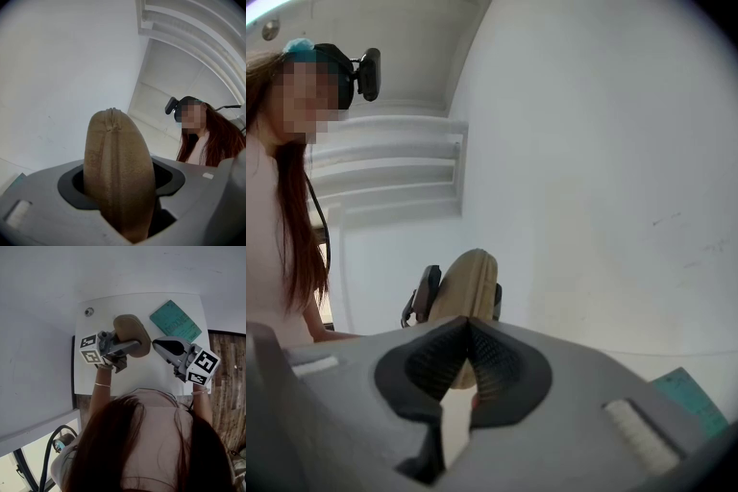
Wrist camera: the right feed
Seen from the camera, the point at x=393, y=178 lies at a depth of 98 centimeters.
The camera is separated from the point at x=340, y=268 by 67 centimeters.
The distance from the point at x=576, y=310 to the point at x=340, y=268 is 133 centimeters.
